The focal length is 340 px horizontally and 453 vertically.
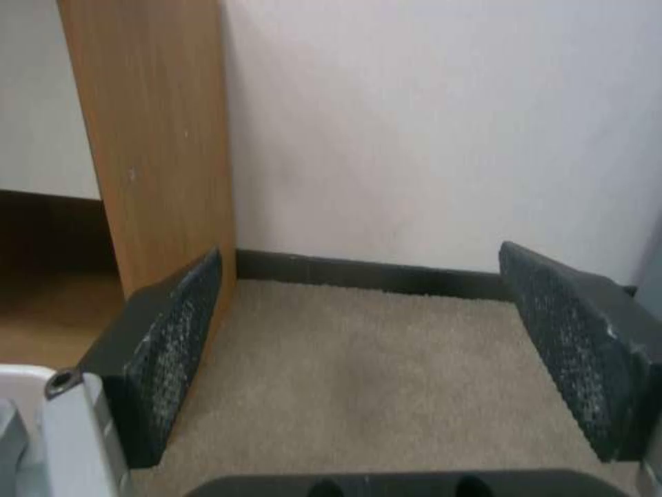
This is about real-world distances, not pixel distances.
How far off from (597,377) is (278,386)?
0.512 meters

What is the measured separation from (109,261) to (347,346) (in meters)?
0.475

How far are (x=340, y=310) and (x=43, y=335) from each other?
491mm

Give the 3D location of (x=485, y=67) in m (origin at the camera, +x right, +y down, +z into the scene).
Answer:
(0.266, -0.235, 0.572)

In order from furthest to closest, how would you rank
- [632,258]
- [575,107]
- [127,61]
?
[632,258] → [575,107] → [127,61]

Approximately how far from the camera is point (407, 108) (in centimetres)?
60.0

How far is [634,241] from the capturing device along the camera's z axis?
68.6 centimetres

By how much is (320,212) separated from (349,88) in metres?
0.191

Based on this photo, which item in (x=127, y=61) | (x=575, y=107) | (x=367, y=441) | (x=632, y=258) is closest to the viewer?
(x=127, y=61)

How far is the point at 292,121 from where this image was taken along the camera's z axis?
61.8 centimetres

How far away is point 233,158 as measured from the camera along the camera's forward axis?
25.58 inches

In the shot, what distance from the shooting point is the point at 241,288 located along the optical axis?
2.346 ft

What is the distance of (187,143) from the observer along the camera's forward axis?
1.544ft

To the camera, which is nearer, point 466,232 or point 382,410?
point 382,410

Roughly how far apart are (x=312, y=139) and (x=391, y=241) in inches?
8.97

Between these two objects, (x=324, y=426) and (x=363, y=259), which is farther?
(x=363, y=259)

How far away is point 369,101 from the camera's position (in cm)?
59.9

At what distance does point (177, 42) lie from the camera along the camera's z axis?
16.77 inches

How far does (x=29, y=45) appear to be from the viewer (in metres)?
0.280

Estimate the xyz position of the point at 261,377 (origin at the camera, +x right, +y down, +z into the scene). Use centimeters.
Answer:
(-11.6, 16.0, 55.9)

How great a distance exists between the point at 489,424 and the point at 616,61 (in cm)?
50.4

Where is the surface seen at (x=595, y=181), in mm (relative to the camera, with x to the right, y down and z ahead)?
(513, -100, 641)
